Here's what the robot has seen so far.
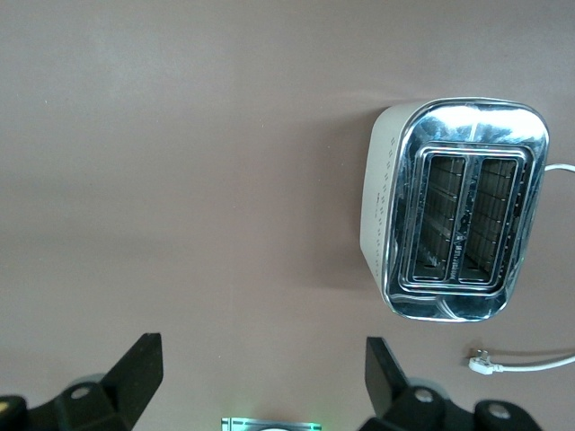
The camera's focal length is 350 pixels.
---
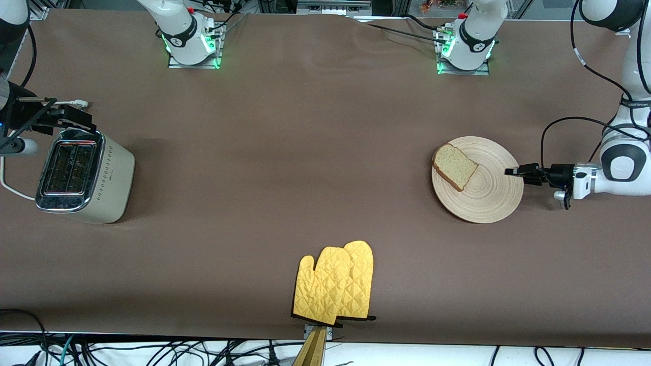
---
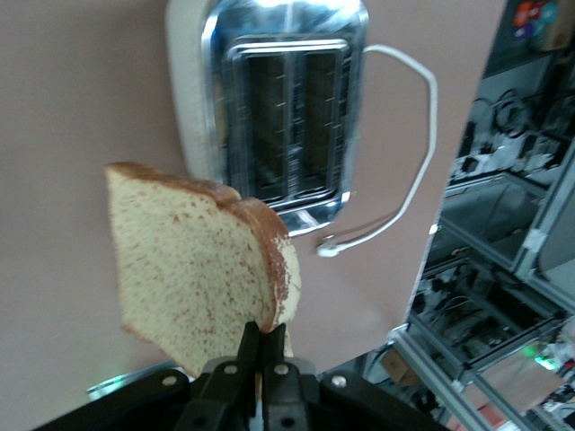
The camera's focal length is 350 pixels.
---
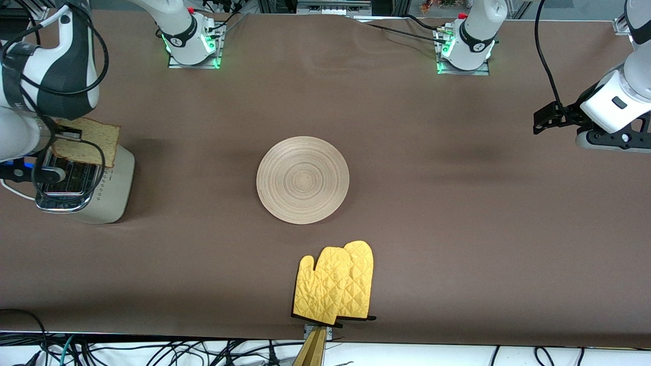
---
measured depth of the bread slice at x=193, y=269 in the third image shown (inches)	6.5
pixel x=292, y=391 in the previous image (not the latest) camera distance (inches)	4.1
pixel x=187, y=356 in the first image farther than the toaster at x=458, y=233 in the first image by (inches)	10.3
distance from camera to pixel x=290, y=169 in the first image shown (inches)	21.2
